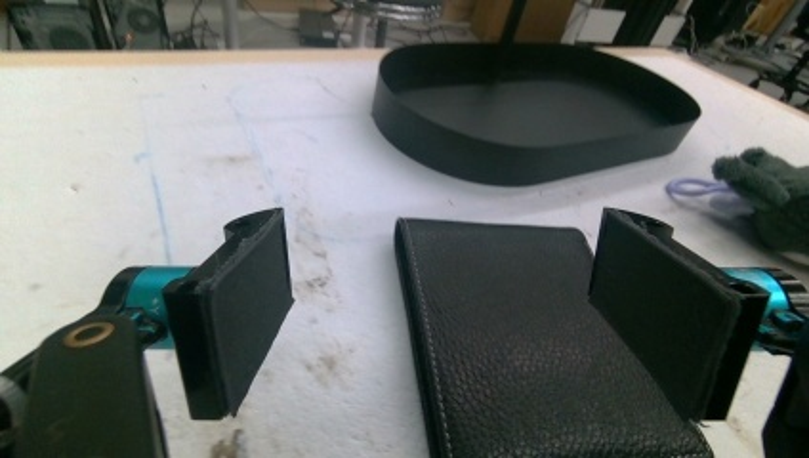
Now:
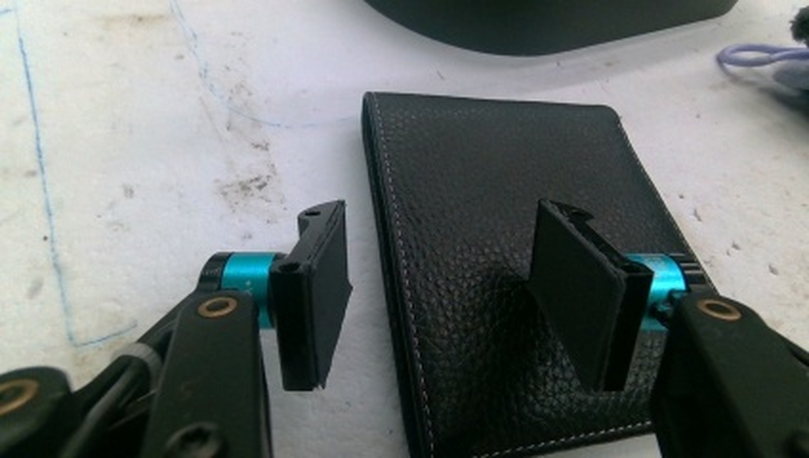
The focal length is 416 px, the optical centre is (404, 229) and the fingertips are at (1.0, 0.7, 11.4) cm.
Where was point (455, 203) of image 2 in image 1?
[465, 299]
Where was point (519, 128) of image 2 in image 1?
[511, 245]
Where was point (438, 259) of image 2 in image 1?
[454, 339]
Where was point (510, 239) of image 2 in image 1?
[505, 326]
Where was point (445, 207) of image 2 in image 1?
[458, 301]
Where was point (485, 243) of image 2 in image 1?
[488, 328]
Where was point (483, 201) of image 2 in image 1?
[486, 298]
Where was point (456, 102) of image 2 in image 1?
[464, 225]
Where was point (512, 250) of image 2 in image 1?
[507, 335]
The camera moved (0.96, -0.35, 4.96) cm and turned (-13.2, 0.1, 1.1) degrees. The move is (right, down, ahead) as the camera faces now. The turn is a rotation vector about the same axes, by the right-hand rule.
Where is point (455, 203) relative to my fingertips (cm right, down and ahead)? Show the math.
Same point in image 1: (465, 299)
Lens distortion: small
Without the rotation = (465, 299) rotated by (13.2, -0.1, -1.1) degrees = (464, 201)
Disparity in x = 464 - 455 = 9 px, too small to triangulate
Depth ≈ 12.8 cm
Right of the camera = (x - centre x) * depth / focal length = (455 - 404) * 12.8 / 416 = 1.6 cm
Down from the camera = (y - centre y) * depth / focal length = (203 - 229) * 12.8 / 416 = -0.8 cm
Offset = (right, down, depth) - fingertips = (1.6, -0.8, 12.8) - (1.0, 0.7, 11.4) = (0.6, -1.5, 1.4) cm
Between the fingers? no
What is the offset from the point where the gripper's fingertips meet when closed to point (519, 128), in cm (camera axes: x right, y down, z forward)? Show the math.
Same point in image 1: (511, 245)
Lens distortion: small
Without the rotation = (511, 245) rotated by (13.2, -0.1, -1.1) degrees = (512, 146)
Disparity in y = 146 - 128 = 18 px
Pixels from centre = 146 - 229 = -83 px
Depth = (focal length * move down - pixels from centre * move ahead) / disparity = (416 * (-0.35) - (-83) * 4.96) / 18 = (-145.6 - (-411.68)) / 18 = 266.08 / 18 = 14.8 cm
Right of the camera = (x - centre x) * depth / focal length = (519 - 404) * 14.8 / 416 = 4.1 cm
Down from the camera = (y - centre y) * depth / focal length = (128 - 229) * 14.8 / 416 = -3.6 cm
Offset = (right, down, depth) - fingertips = (4.1, -3.6, 14.8) - (1.0, 0.7, 11.4) = (3.1, -4.3, 3.4) cm
Between the fingers? no
